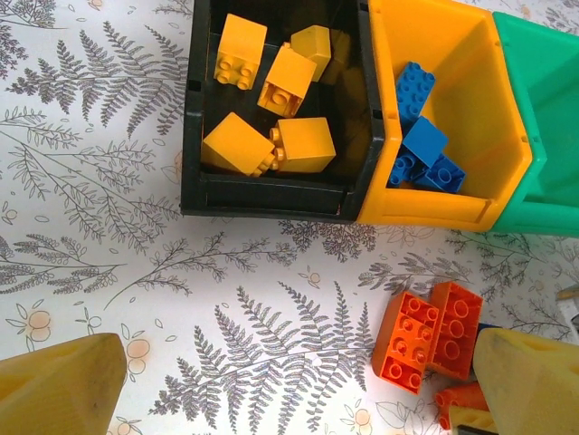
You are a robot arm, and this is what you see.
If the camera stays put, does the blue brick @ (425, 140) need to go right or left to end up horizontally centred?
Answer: left
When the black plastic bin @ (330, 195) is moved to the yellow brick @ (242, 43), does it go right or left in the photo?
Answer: left
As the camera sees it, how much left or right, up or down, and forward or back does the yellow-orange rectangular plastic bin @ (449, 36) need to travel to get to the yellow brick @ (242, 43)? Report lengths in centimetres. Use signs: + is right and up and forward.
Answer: (-17.5, -2.7, -4.2)
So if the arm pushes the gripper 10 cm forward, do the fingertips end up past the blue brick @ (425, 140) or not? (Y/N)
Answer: N
